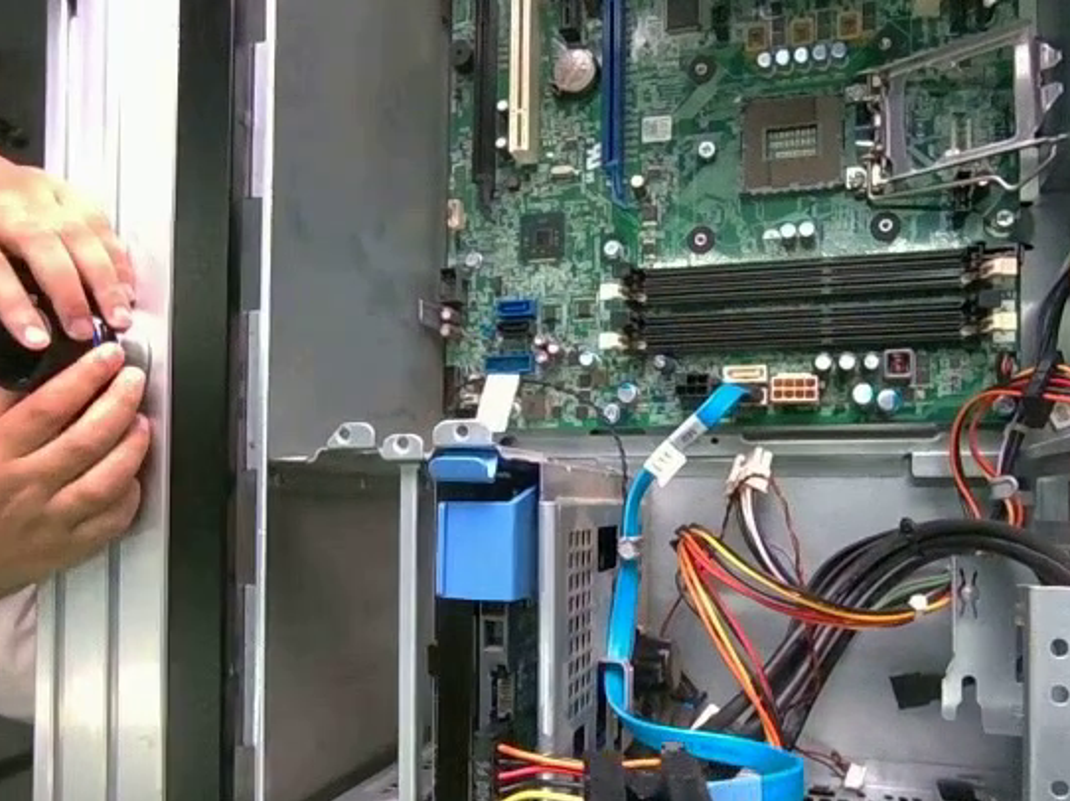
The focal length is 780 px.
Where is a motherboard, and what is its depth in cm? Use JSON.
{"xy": [691, 208], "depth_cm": 34.0}
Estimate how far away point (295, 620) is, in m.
0.267
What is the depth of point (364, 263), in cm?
31.4
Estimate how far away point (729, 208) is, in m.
0.336
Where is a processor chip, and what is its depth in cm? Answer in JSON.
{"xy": [792, 137], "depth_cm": 32.8}
